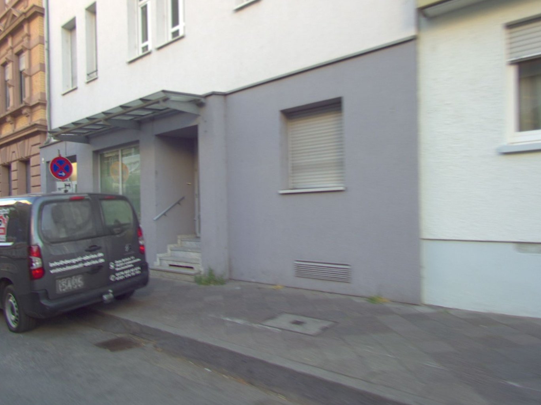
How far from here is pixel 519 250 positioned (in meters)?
4.80

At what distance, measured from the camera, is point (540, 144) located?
4.79 m

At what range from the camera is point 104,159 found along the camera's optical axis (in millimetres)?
10215

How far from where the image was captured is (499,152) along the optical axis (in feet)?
16.1

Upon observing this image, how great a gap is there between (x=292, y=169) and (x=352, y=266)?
1.96 metres

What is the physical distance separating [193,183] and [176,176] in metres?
0.44

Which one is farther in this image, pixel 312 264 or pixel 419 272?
pixel 312 264

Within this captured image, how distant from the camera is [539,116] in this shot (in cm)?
504

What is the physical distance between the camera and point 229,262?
7.34m

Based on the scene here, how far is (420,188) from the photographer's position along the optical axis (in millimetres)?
5338

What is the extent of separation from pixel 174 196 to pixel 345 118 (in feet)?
13.6

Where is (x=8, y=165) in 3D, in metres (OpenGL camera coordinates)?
(-9.81, 1.37, -14.06)

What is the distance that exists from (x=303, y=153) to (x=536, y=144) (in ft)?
10.4

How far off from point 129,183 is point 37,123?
5.54 meters

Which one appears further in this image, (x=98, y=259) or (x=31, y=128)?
(x=31, y=128)

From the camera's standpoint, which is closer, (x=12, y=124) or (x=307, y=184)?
(x=307, y=184)

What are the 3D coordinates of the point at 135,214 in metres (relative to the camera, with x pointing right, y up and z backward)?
(-2.04, -0.17, -5.79)

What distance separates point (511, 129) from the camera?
4.90 metres

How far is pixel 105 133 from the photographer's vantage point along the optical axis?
9.30m

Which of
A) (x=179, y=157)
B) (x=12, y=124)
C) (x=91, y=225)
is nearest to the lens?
(x=91, y=225)

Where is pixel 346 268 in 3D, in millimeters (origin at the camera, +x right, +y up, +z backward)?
(1120, -956, -5953)

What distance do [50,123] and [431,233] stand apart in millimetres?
11755

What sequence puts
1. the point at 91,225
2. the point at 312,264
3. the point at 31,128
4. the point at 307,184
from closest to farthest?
the point at 91,225
the point at 312,264
the point at 307,184
the point at 31,128
